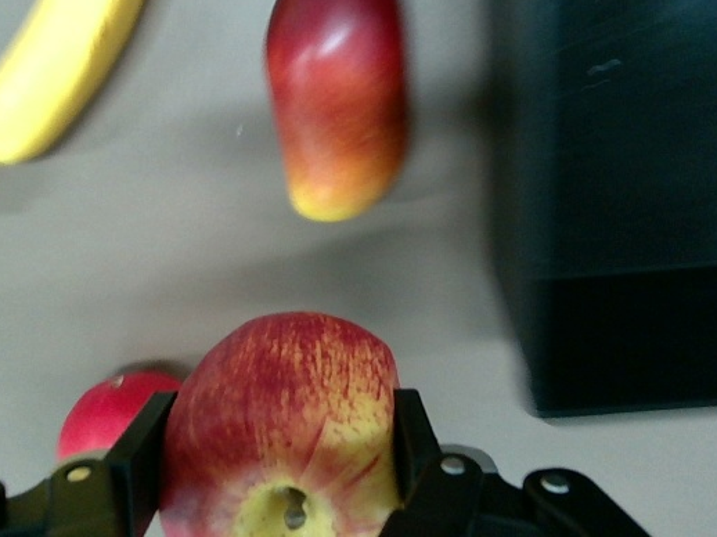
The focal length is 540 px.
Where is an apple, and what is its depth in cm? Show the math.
Position in the image: (280, 426)
Opposite edges: (168, 424), (392, 424)
Span in pixels = 392 - 168 = 224 px
True span ~ 5.8 cm
Depth = focal length * true span / span in pixels = 540 * 5.8 / 224 = 14.0 cm
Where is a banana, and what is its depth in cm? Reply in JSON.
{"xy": [64, 49], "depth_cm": 23.6}
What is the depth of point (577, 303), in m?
0.280
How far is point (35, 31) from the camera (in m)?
0.235
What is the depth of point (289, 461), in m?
0.127
